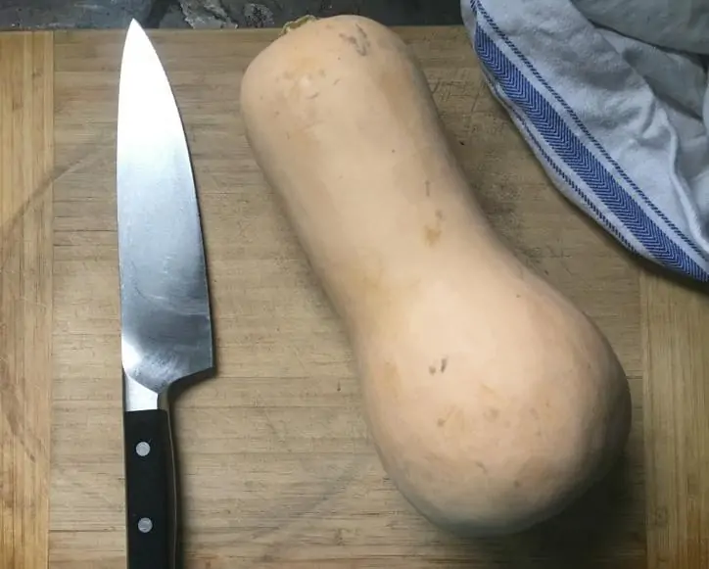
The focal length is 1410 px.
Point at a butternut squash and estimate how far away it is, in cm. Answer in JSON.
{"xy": [429, 286], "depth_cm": 71.0}
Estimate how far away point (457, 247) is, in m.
0.72
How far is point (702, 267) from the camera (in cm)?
79.6
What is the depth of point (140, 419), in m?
0.79
